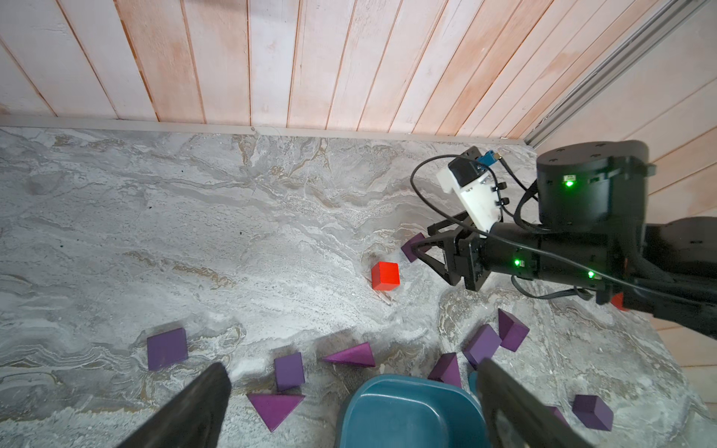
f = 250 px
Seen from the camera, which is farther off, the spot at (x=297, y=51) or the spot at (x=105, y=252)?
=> The spot at (x=297, y=51)
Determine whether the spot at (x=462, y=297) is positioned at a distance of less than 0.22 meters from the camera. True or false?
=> False
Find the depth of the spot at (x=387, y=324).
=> ~0.340 meters
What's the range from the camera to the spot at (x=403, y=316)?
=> ~0.351 meters
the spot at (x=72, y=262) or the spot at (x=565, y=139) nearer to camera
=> The spot at (x=72, y=262)
